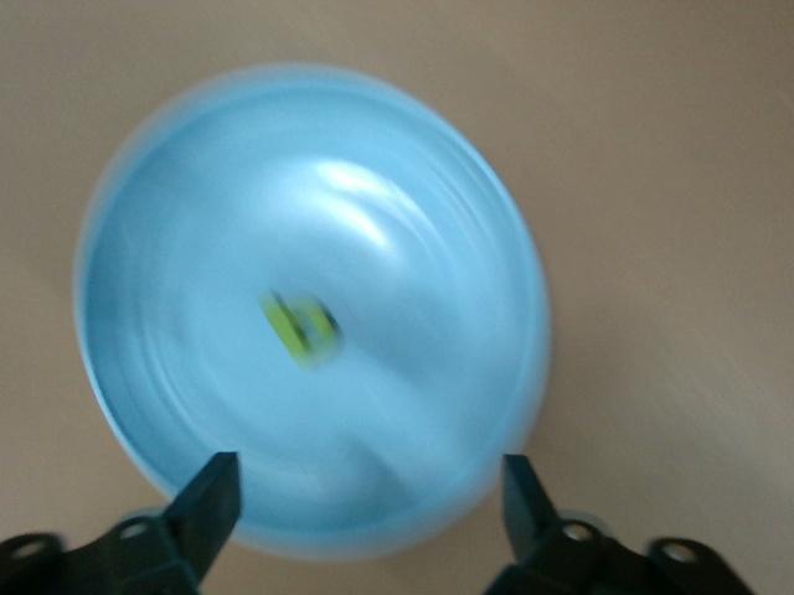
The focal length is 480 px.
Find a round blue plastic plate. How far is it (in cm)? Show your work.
Position in the image: (187, 248)
Edges: (181, 488), (448, 126)
Apparent size = sqrt((448 - 181)**2 + (488 - 126)**2) = 450 px
Real size ~ 19.5 cm
Distance from the camera = focal length * real size / apparent size = 480 * 19.5 / 450 = 20.8 cm
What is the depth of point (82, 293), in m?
0.205
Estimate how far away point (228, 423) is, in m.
0.224
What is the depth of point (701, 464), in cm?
20.7
